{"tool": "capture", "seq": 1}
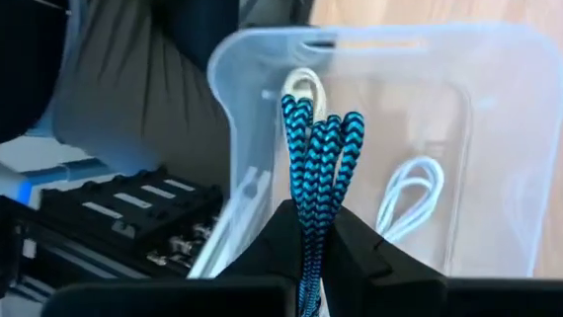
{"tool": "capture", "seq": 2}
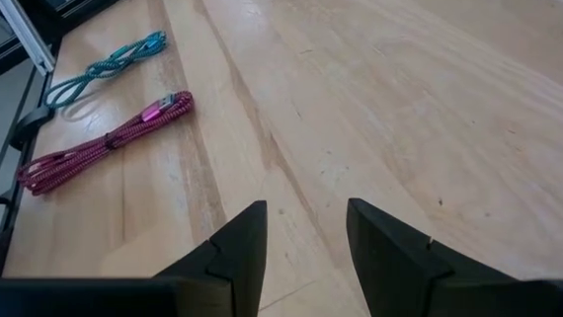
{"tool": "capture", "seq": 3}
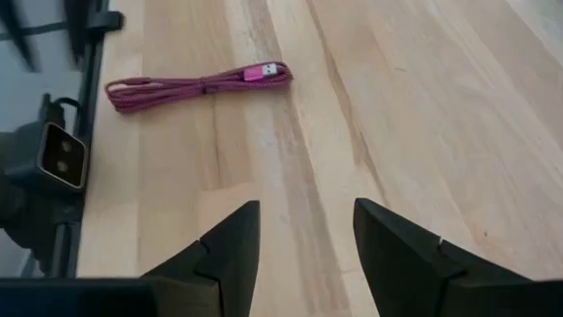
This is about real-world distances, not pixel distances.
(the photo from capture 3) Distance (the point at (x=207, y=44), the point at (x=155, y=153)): 5.2 in
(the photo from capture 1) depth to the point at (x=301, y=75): 7.9 in
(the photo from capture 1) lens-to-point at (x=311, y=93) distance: 8.0 in
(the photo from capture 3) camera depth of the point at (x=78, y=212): 9.8 in
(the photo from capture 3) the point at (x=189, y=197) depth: 9.8 in
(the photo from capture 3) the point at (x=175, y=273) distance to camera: 2.3 in
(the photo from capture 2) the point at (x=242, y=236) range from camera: 3.0 in
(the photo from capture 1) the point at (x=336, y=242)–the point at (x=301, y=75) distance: 5.7 in
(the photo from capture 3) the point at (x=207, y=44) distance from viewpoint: 12.9 in
